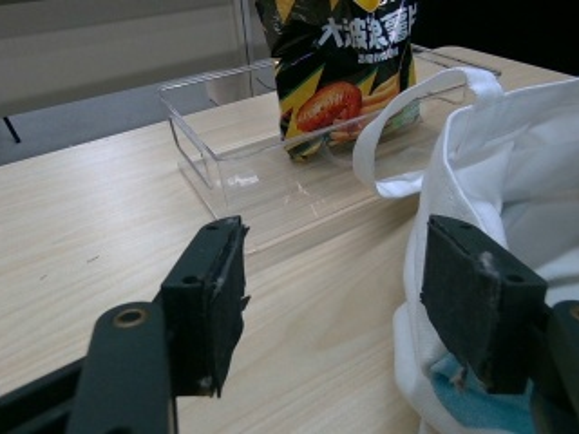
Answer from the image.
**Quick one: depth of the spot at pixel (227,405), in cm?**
20.1 cm

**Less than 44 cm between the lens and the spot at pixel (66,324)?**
yes

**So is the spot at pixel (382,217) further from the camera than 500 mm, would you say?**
no

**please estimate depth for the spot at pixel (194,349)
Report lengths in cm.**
7.3 cm

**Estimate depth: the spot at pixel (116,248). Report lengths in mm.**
299 mm

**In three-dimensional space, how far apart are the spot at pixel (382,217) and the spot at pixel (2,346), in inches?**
10.5 in

